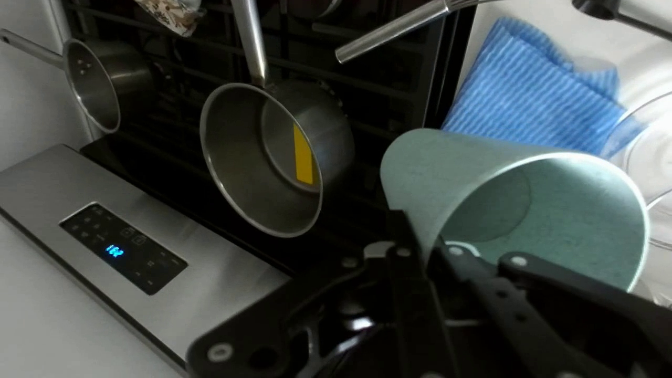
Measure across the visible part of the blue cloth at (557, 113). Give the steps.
True span ≈ 14.2 cm
Edge pixels: (471, 69), (607, 138)
Apparent span = √((607 − 471)² + (138 − 69)²) = 153 px
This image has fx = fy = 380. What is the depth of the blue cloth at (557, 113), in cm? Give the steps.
Distance from the camera = focal length × true span ÷ apparent span = 380 × 14.2 ÷ 153 = 35.3 cm
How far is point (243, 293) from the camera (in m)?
0.56
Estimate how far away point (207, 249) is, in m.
0.63
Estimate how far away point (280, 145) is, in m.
0.57
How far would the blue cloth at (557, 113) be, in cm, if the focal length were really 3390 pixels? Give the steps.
Distance from the camera = focal length × true span ÷ apparent span = 3390 × 14.2 ÷ 153 = 314.6 cm
